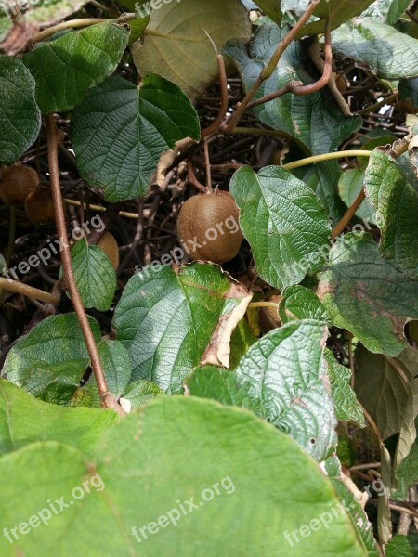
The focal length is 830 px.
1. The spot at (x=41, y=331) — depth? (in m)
0.612 meters.
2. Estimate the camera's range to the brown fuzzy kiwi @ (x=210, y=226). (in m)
0.657 meters.
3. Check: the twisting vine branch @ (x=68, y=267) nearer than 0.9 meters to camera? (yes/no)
Yes.
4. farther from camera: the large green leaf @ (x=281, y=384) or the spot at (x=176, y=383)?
The spot at (x=176, y=383).
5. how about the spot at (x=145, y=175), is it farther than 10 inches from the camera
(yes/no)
Yes.
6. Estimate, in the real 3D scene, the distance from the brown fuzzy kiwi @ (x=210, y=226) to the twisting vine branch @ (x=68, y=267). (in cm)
11.9 centimeters.
